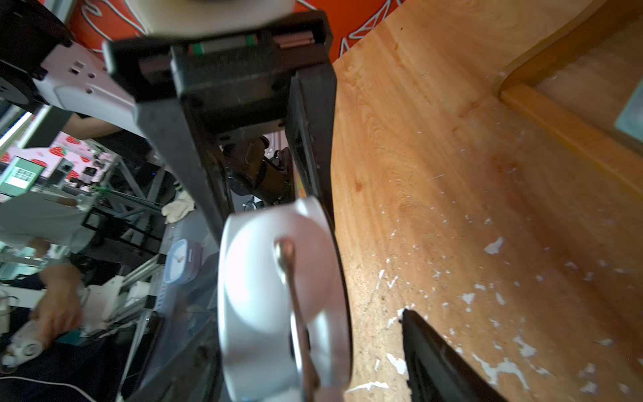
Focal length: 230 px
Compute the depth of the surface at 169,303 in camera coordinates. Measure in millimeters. Roughly 557 mm
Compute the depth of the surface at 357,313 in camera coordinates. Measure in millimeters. Roughly 271 mm
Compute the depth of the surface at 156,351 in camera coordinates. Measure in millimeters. Roughly 502 mm
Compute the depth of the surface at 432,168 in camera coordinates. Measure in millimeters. Roughly 287 mm
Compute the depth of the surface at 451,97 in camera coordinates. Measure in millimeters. Roughly 312 mm
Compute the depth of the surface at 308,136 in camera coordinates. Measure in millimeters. Roughly 104 mm
